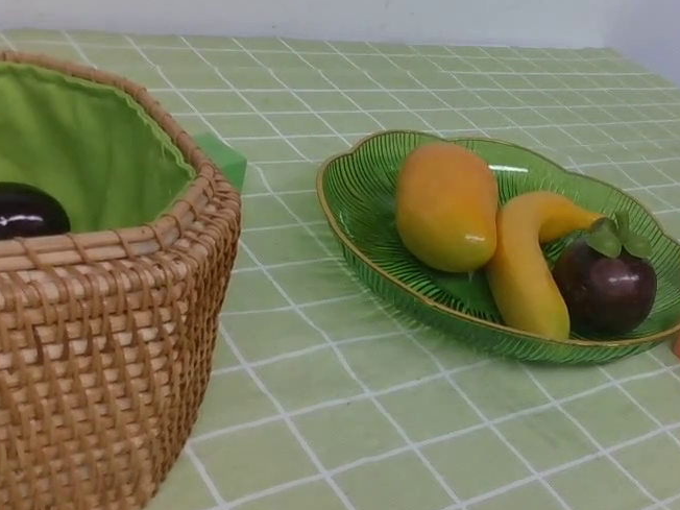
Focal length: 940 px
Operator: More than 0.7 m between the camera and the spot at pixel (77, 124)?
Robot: No
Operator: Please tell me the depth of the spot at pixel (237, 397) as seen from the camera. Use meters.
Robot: 0.439 m
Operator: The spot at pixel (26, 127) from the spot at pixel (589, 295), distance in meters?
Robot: 0.289 m
